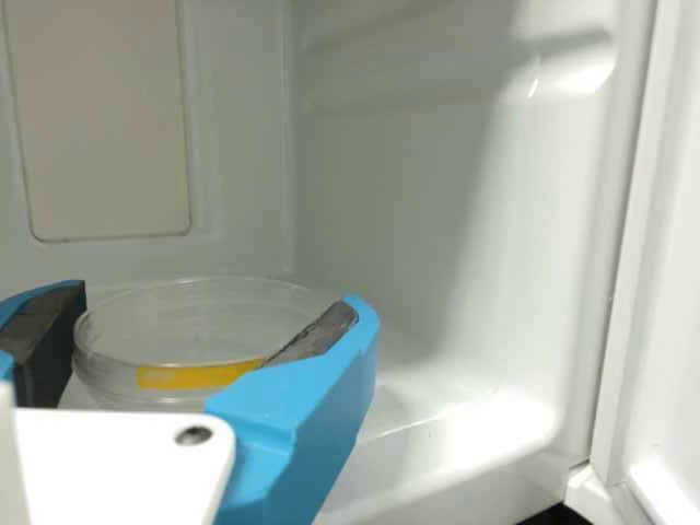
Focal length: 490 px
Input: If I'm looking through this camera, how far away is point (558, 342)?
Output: About 19.2 centimeters
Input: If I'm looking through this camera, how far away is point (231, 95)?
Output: About 36.2 centimeters
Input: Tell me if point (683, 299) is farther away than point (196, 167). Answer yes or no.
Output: No
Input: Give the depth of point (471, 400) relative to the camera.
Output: About 21.3 centimeters
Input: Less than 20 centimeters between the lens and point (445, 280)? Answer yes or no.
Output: No
